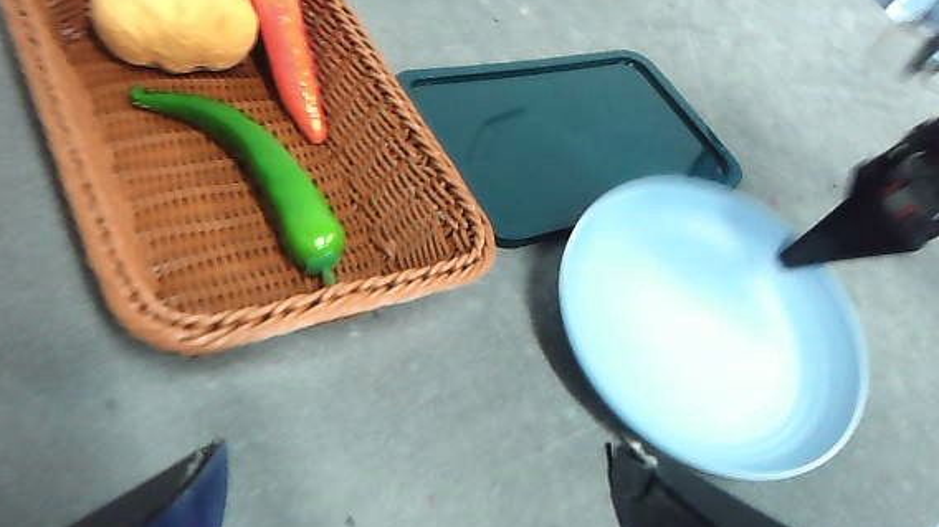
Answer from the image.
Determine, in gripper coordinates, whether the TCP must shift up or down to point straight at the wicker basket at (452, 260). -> Shift down.
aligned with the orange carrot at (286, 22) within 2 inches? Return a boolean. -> false
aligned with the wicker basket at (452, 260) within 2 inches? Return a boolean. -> true
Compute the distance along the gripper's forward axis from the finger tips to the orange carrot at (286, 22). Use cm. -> About 37.0 centimeters.
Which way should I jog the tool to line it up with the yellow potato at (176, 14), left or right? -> Left, I think.
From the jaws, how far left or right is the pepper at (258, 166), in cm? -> Estimate: 8.9 centimeters left.
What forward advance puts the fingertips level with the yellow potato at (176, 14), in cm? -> Roughly 33.6 centimeters.
